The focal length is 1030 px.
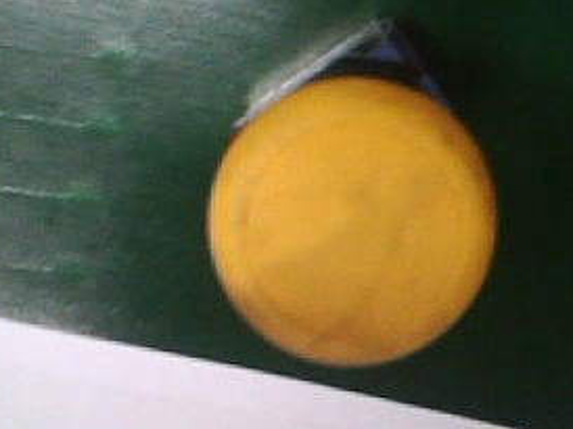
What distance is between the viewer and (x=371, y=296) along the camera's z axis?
13.4cm

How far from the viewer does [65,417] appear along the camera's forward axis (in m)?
0.30

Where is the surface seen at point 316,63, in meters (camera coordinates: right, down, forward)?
(0.006, -0.030, 0.203)

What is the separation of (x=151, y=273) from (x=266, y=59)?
0.05 meters

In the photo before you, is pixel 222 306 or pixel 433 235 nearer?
pixel 433 235

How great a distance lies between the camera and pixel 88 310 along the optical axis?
22.0 cm

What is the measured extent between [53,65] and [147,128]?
0.02m

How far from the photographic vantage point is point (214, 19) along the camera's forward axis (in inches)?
7.99

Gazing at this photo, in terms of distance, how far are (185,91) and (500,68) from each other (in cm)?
6.4

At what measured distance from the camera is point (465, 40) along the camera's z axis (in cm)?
20.2

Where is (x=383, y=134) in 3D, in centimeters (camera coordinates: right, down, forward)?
(1.2, -1.0, 13.0)

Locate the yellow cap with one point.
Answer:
[354, 218]

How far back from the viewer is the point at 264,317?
0.14 meters

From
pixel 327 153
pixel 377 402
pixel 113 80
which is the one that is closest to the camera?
pixel 327 153

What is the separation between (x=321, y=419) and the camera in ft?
0.99

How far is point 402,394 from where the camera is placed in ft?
0.73

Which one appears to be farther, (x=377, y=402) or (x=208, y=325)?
(x=377, y=402)

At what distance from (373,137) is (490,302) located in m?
0.10
